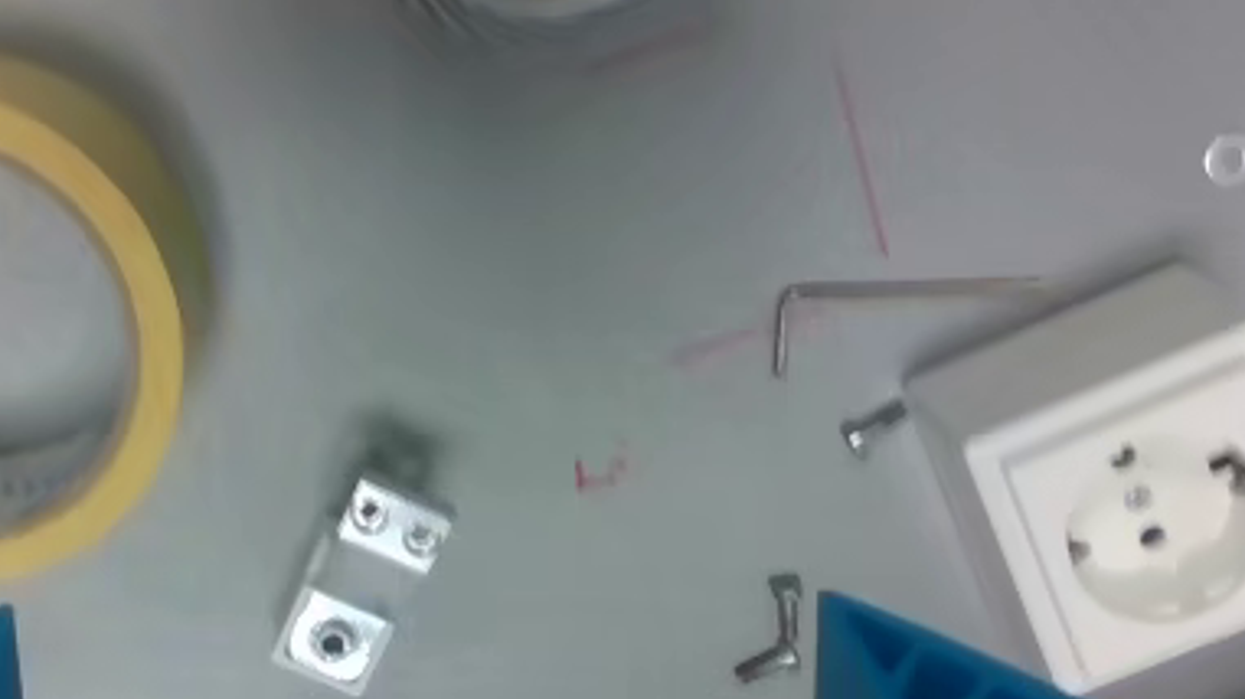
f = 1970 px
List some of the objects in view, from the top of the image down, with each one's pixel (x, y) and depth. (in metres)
- small metal bracket: [383, 540]; 0.415 m
- metal screw: [334, 638]; 0.433 m

